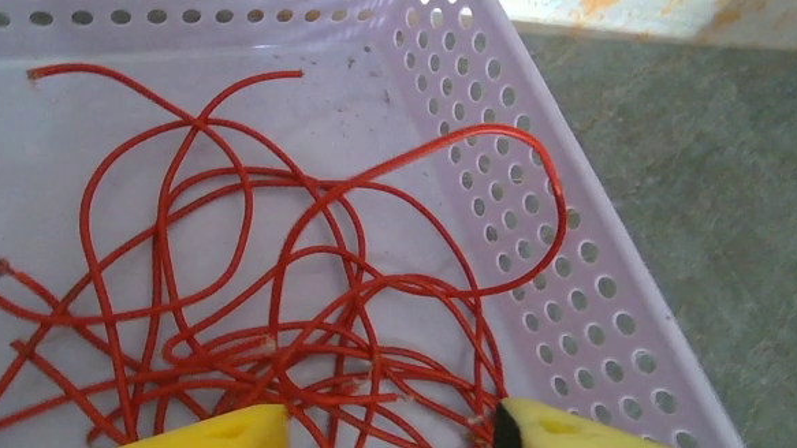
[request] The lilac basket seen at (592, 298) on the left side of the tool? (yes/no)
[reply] no
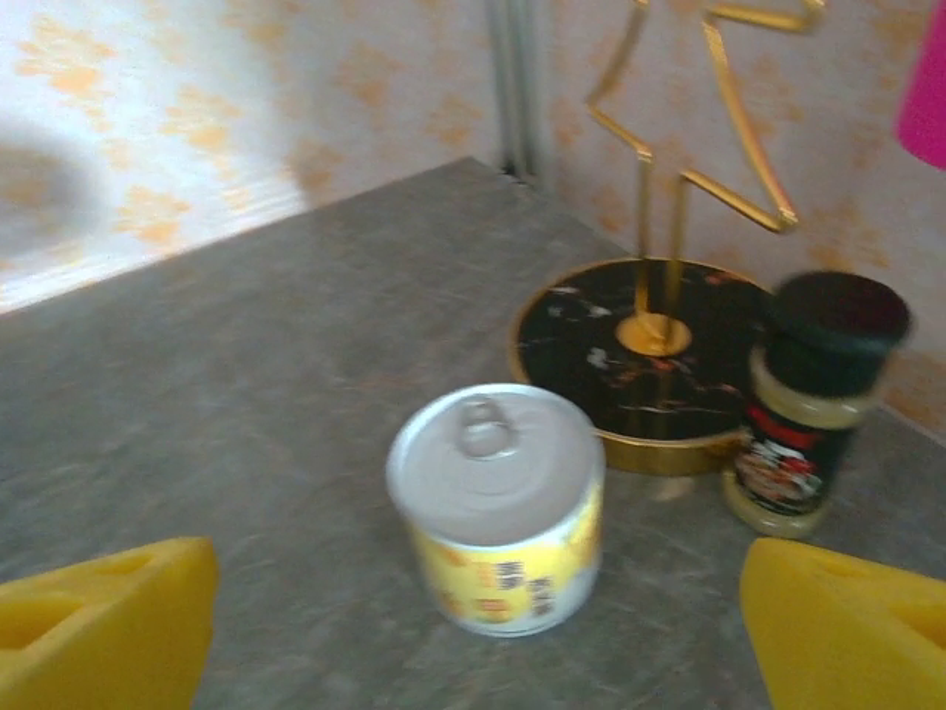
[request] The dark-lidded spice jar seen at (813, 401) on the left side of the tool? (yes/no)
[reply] no
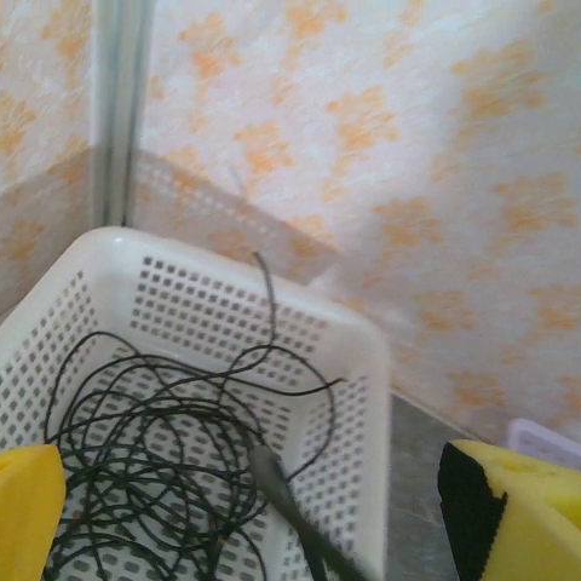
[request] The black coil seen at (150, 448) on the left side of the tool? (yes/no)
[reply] yes
